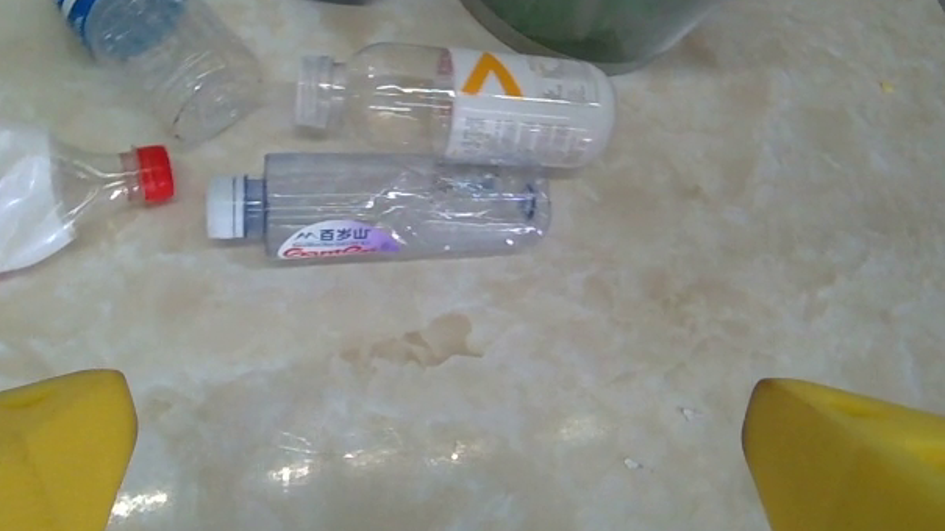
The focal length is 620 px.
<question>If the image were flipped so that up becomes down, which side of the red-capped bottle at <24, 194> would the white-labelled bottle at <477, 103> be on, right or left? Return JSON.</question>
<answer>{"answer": "right"}</answer>
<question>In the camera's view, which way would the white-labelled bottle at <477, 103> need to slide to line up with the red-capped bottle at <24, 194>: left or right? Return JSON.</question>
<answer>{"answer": "left"}</answer>
